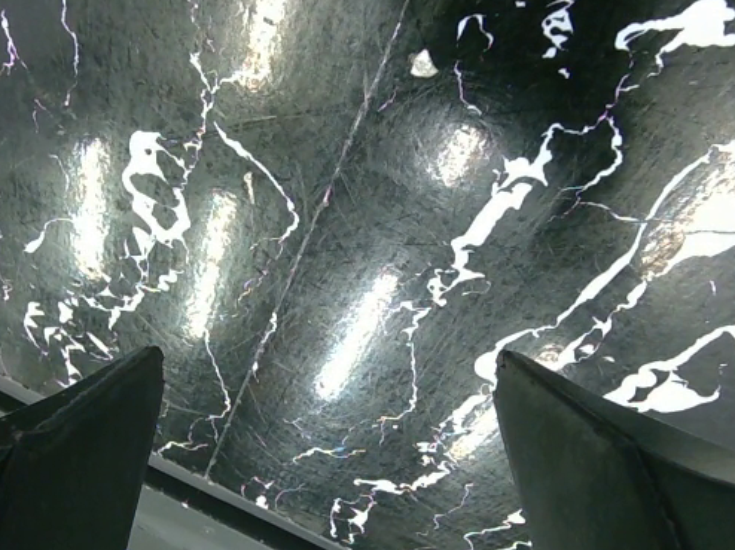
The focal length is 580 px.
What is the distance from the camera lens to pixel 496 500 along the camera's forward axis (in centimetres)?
24.2

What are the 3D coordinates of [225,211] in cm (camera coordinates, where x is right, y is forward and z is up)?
(-4.5, 18.4, 2.0)

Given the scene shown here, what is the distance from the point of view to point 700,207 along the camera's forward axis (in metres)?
0.141

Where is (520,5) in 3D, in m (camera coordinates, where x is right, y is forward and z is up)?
(0.032, 0.124, 0.056)

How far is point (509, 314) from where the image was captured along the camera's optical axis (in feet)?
0.582

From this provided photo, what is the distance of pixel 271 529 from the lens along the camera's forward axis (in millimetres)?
330

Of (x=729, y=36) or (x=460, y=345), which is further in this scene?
(x=460, y=345)

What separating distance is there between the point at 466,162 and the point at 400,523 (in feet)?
0.645

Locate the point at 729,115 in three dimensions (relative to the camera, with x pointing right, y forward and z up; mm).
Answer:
(76, 127, 34)

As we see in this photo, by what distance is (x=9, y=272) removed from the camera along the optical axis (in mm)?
241

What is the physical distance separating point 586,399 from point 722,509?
0.144 ft

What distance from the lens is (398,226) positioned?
16.9cm

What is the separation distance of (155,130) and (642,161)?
0.432 feet

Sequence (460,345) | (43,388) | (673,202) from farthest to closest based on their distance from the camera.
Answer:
1. (43,388)
2. (460,345)
3. (673,202)

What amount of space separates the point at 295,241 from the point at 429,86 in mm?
66

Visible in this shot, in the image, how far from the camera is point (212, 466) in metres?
0.299

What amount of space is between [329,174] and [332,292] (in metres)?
0.044

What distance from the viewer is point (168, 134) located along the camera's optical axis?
17.0cm

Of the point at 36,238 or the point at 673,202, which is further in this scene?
the point at 36,238

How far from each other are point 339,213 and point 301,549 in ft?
0.804

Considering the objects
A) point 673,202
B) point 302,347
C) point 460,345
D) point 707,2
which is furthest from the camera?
point 302,347

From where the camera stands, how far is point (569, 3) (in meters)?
0.122
